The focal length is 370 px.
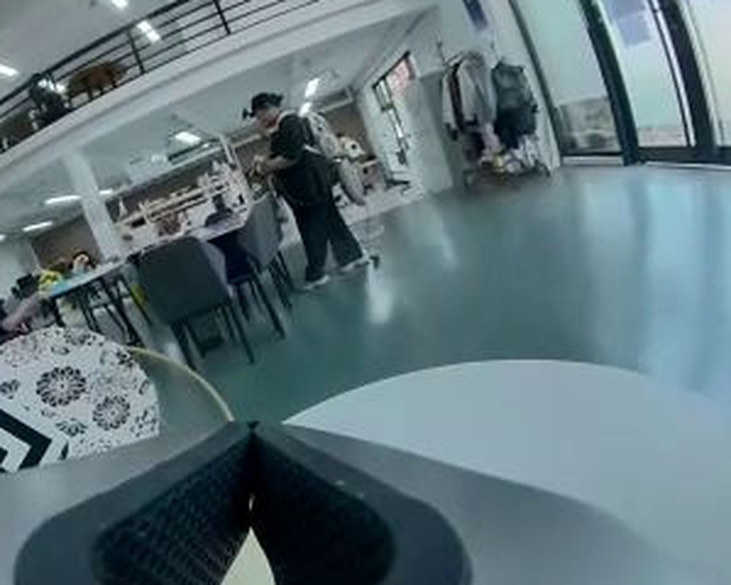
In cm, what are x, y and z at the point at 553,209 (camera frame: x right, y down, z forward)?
(152.8, -61.9, 294.5)

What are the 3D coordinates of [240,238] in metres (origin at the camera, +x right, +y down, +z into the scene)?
(-0.693, -0.299, 1.988)

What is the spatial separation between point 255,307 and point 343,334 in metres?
1.175

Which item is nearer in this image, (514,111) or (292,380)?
(292,380)

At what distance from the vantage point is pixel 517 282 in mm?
2158

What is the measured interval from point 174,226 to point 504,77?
13.804 feet

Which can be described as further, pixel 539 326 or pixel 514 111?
pixel 514 111

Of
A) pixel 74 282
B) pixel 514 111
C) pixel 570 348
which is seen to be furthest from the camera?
pixel 514 111

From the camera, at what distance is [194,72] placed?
3.728m

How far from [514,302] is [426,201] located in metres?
2.975

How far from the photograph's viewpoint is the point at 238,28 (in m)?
3.973

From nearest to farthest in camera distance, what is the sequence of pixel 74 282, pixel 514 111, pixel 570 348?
pixel 570 348 < pixel 74 282 < pixel 514 111

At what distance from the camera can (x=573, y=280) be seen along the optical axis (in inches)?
77.71

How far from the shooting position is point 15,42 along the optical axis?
148.38 inches

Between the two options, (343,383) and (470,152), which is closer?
(343,383)

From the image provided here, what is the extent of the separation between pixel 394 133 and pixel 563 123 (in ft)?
14.772

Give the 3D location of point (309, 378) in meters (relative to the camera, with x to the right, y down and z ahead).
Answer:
(-0.272, 0.438, 1.871)

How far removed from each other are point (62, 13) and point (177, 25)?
9.574 feet

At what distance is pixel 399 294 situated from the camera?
8.177 ft

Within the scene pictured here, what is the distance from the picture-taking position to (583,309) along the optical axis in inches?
68.30

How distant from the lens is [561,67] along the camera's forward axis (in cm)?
337.9

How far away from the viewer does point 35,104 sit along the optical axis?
11.425 ft

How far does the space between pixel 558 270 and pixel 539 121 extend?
2399 millimetres
